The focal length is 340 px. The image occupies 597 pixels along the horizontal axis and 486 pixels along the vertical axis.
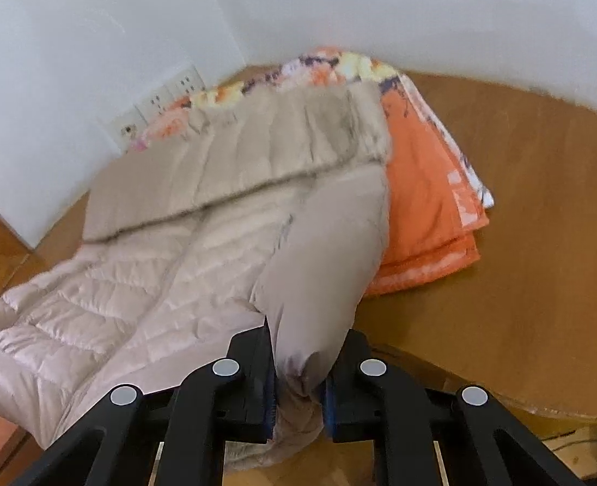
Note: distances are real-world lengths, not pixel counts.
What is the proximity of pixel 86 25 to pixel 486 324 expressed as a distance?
84.4cm

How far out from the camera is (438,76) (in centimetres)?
49.1

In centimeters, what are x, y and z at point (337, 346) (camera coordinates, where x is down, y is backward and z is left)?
(2.8, -8.8, -1.1)

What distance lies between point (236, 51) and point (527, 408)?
3.011ft

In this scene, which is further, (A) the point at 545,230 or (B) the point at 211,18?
(B) the point at 211,18

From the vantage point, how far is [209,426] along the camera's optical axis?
60 millimetres

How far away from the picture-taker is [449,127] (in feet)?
1.298

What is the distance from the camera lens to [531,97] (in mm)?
383

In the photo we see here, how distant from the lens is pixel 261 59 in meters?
0.757

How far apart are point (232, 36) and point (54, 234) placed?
2.147ft

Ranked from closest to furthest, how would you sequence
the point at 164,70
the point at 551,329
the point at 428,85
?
the point at 551,329, the point at 428,85, the point at 164,70

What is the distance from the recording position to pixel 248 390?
0.076m

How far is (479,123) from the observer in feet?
1.264

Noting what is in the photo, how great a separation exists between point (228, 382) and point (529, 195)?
345 millimetres

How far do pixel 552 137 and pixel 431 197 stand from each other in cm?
21.6

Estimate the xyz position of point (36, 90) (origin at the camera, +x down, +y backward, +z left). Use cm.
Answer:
(-31.3, -48.3, 55.0)

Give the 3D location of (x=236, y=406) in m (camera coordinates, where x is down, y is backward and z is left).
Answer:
(0.038, -0.071, 0.014)

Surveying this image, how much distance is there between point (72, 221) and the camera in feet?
1.922

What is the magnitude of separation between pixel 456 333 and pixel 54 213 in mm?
784

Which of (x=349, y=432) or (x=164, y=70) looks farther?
(x=164, y=70)

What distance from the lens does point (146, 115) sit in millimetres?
681

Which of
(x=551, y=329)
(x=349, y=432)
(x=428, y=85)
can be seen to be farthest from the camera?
(x=428, y=85)

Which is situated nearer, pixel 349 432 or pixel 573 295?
pixel 349 432
